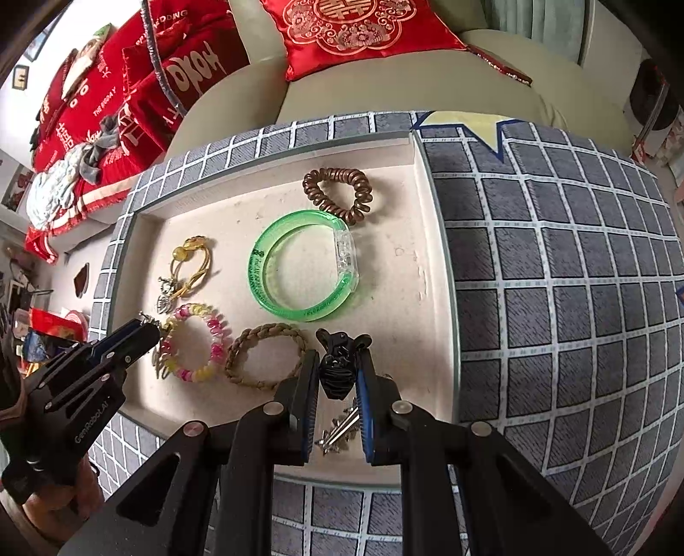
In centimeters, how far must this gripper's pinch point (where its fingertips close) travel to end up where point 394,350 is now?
3.8

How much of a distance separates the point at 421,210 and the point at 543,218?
95mm

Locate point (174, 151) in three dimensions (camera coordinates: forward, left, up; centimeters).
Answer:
(37.8, 30.4, 26.8)

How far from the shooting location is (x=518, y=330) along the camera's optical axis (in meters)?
0.131

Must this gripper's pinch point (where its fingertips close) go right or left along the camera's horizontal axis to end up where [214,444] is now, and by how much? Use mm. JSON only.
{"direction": "left", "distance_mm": 36}

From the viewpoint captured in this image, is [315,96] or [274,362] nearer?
[274,362]

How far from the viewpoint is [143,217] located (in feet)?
0.749

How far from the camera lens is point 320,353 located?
157 millimetres

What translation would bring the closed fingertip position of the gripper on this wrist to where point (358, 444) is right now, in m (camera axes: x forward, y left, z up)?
(0.009, -0.013, -0.054)

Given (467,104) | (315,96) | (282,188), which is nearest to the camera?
(282,188)

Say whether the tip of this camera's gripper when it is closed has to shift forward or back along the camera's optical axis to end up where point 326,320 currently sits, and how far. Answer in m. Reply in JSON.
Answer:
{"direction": "forward", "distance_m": 0.033}

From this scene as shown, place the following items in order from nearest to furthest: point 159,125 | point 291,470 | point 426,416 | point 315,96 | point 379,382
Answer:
point 426,416, point 379,382, point 291,470, point 315,96, point 159,125

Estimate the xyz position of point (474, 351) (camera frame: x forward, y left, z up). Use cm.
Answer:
(13.7, -8.1, -3.4)

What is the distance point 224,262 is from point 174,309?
6.4 cm

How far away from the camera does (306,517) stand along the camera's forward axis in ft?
0.434

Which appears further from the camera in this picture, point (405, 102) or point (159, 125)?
point (159, 125)

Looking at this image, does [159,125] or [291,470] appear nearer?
[291,470]

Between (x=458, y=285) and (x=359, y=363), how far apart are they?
0.085m

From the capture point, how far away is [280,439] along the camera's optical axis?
6.5 centimetres

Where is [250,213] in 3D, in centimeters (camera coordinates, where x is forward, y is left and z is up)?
(20.3, 7.0, 6.6)

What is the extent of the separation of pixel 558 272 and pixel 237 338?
0.225 meters

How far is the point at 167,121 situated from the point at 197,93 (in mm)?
203

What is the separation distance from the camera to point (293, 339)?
16.2cm

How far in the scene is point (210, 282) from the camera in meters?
0.195

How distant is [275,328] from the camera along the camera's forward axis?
6.49 inches

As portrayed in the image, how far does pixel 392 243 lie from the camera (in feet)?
0.541

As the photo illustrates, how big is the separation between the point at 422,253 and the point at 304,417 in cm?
12.4
